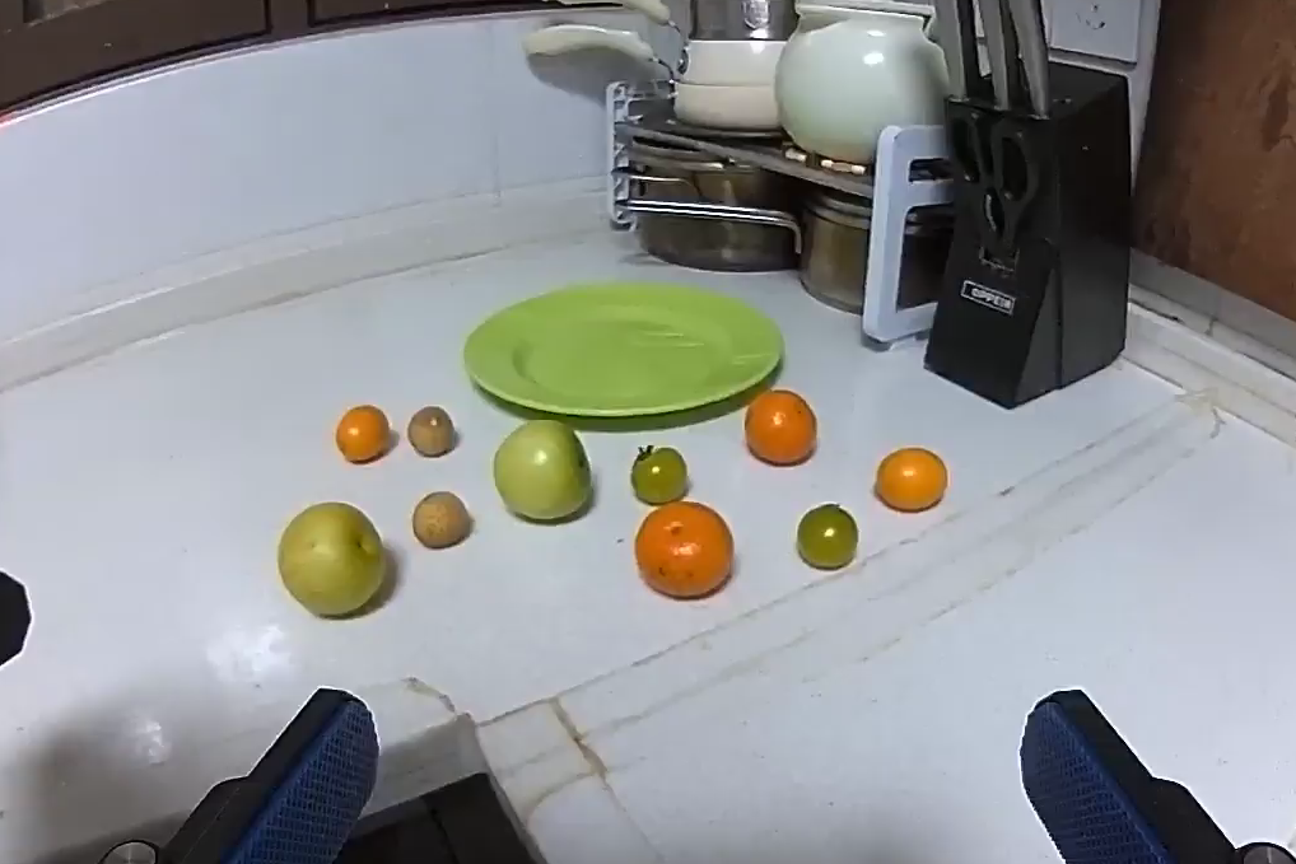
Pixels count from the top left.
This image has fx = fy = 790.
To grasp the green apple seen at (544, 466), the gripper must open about 48 millimetres.
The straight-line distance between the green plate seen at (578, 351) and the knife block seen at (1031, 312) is 315 millimetres.
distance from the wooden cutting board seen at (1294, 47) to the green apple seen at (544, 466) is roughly 553 millimetres
